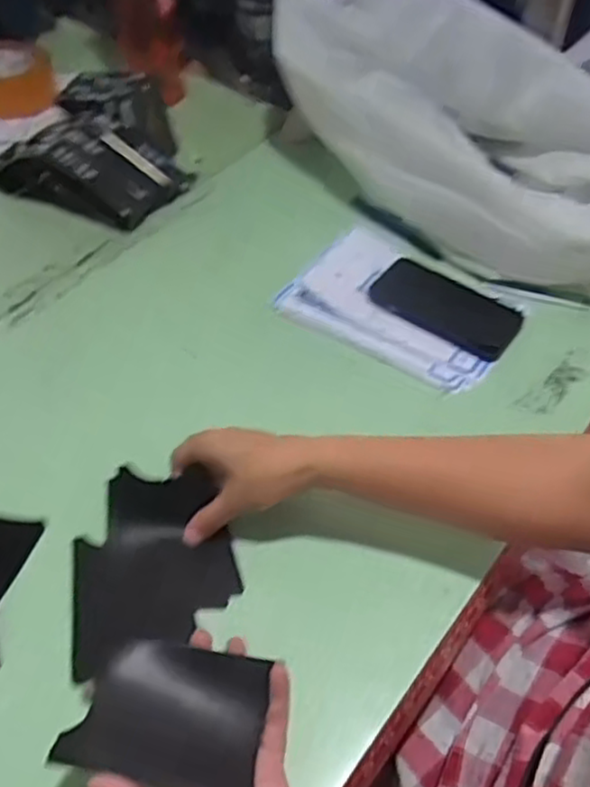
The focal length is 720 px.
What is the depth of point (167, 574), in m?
0.520
